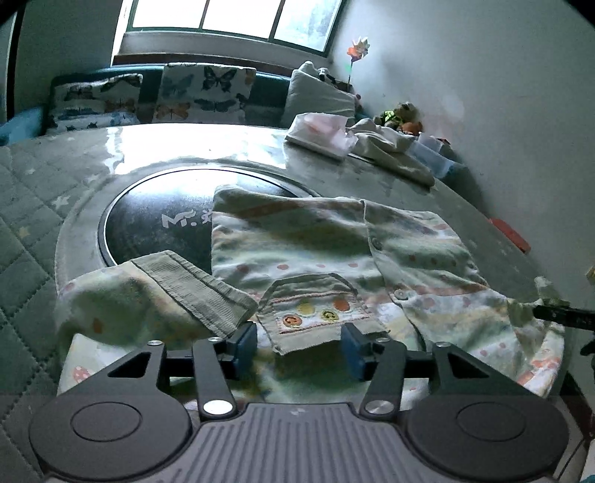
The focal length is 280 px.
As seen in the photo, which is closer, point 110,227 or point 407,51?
point 110,227

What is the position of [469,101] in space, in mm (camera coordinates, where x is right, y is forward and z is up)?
(1129, 1350, 1063)

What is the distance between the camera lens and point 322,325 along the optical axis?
182 millimetres

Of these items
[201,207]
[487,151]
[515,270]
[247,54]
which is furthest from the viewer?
[247,54]

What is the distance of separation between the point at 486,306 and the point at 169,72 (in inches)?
72.01

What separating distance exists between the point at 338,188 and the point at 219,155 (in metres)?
0.18

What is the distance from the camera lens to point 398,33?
161.7 centimetres

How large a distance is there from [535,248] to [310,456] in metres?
1.79

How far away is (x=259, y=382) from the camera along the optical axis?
0.469 ft

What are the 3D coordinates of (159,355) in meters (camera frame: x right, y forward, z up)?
(-0.048, 0.083, -0.032)

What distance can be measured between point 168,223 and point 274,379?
6.84 inches

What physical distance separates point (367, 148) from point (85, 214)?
531 millimetres

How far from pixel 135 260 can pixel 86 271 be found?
0.169ft

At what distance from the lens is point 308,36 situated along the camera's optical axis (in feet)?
7.11

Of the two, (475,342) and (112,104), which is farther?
(112,104)

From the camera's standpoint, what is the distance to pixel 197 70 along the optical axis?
1.31m

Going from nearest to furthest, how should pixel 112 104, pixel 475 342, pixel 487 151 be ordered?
pixel 475 342 → pixel 112 104 → pixel 487 151

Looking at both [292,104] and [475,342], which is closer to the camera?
[475,342]

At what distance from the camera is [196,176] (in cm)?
31.5

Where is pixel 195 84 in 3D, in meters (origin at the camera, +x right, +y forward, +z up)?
(-0.629, 1.342, 1.075)

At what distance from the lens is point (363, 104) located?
213.6 cm

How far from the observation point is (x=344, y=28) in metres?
2.08

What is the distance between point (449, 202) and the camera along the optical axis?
1.716 feet
